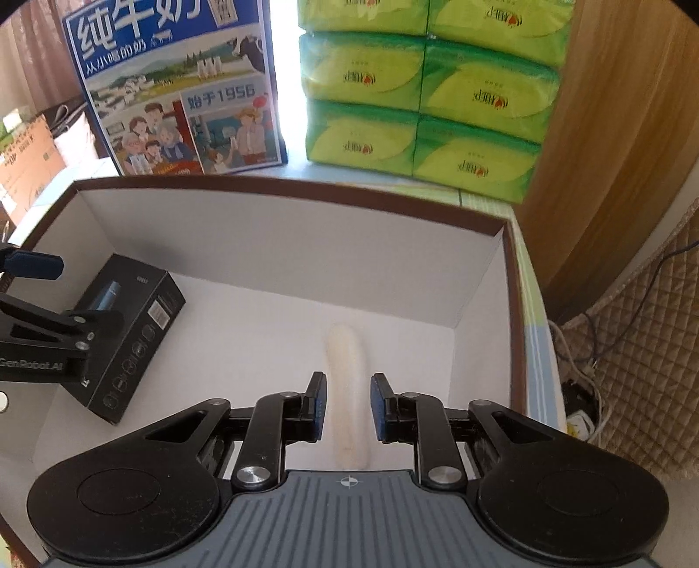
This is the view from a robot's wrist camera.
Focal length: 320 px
**The shaver box seen at (127, 337) — depth? Measure in millimetres. Digits only.**
205

**Can you estimate how far point (133, 489) is from the cream ribbed brush seen at (347, 393)? Measure in millimetres. Digits only.**
182

**Can you tell how far the cream ribbed brush seen at (347, 393) is from the camera? Measure in millimetres. Digits only.**
219

**What's the z-distance of point (344, 289) from the camera? Measure in millimetres. Digits only.**
244

**Guess how far point (156, 181) is from the lens. Measure in millimetres. Digits only.**
192

**How far is point (133, 489) from me, looking through this camera? Measure in millimetres. Digits only.**
44

